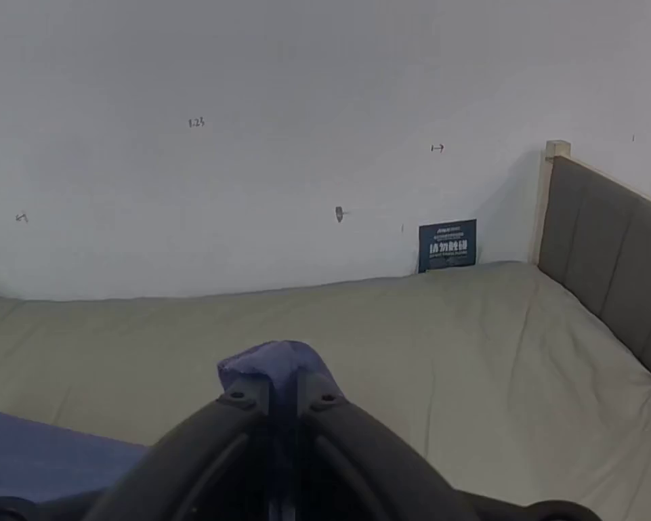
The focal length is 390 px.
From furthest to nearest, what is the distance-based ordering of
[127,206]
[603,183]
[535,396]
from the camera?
[127,206] → [603,183] → [535,396]

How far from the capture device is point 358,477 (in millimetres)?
68

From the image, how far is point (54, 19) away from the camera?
69.1 centimetres

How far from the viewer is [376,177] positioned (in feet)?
3.198

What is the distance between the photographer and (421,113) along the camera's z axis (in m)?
0.904

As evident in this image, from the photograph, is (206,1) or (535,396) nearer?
(535,396)

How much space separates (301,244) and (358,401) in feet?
1.616

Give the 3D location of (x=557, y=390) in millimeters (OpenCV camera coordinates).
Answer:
(429, 250, 616)

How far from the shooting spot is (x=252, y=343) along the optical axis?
83.8 cm

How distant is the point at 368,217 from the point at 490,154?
384 millimetres

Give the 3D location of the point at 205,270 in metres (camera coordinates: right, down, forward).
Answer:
(-0.339, 0.033, 1.061)

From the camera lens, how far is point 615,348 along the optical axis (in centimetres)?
64.1

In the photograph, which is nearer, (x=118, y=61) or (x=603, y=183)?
(x=603, y=183)

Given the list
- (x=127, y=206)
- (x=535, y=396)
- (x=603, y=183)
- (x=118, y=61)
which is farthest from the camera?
(x=127, y=206)

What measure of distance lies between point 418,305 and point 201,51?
80.6 cm

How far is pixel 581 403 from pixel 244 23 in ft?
3.469

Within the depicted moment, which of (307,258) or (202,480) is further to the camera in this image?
(307,258)

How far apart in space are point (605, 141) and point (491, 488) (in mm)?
1053

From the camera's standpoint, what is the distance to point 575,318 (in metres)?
0.763

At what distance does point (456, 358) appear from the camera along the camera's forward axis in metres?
0.744

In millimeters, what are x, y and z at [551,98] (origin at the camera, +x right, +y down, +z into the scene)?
(649, -428, 903)

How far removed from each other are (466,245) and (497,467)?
2.280ft

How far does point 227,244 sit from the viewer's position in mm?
1028
